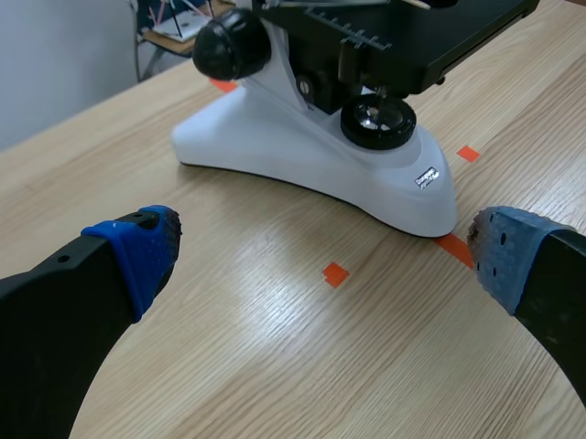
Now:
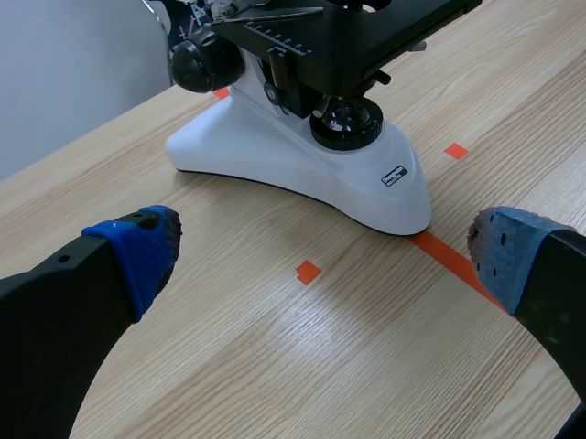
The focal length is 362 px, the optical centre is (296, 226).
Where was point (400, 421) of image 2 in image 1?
[447, 425]
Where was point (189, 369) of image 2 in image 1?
[219, 381]
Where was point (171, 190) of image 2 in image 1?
[175, 185]
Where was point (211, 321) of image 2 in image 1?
[237, 328]
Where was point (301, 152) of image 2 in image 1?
[330, 149]
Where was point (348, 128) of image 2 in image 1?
[384, 127]
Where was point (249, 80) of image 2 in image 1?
[272, 71]
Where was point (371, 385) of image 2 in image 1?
[414, 390]
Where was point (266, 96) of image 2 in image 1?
[297, 89]
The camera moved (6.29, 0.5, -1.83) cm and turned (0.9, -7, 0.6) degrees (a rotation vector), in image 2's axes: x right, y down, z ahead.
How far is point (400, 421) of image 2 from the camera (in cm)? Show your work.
Same point in image 1: (447, 425)
Lens distortion: small
With the camera's turn undone = (447, 425) rotated by (-0.9, 7, -0.6) degrees = (506, 443)
Shift in x = 506 - 400 = 106 px
Pixels from centre = 506 - 296 = 210 px
Depth = (focal length * move right - pixels from centre * move ahead) / shift = (362 * 6.29 - 210 * (-1.83)) / 106 = (2276.98 - (-384.3)) / 106 = 2661.28 / 106 = 25.1 cm
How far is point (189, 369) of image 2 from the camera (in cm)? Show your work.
Same point in image 1: (219, 381)
Lens distortion: small
With the camera's turn undone = (219, 381) rotated by (-0.9, 7, -0.6) degrees = (266, 385)
Shift in x = 266 - 189 = 77 px
Pixels from centre = 266 - 296 = -30 px
Depth = (focal length * move right - pixels from centre * move ahead) / shift = (362 * 6.29 - (-30) * (-1.83)) / 77 = (2276.98 - 54.9) / 77 = 2222.08 / 77 = 28.9 cm
